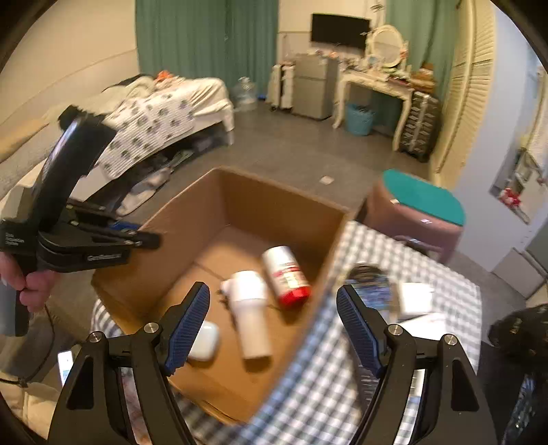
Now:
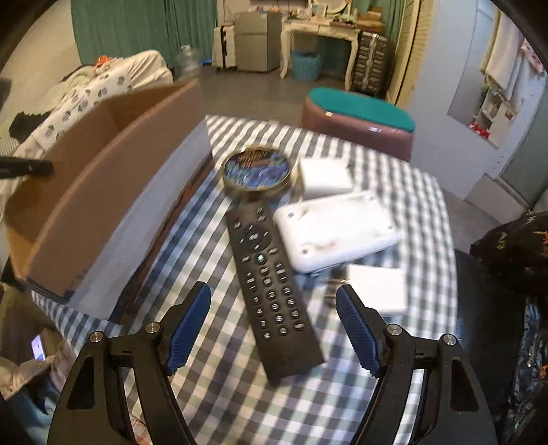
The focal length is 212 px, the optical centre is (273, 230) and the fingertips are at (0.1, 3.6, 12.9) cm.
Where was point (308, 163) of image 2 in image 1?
[406, 287]
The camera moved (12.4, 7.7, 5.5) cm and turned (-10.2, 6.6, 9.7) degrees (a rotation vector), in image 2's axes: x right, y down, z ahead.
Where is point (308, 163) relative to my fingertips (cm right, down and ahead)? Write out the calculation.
In image 1: (406, 287)
Lens distortion: too large to triangulate
Depth by eye: about 21.2 cm
Right of the camera: about 3.6 cm
Down from the camera: about -6.9 cm
From the fingertips = (right, down, depth) - fingertips = (3.6, -6.9, 21.2) - (0.1, 3.6, 12.9) = (3.5, -10.5, 8.3) cm
Between the fingers? no
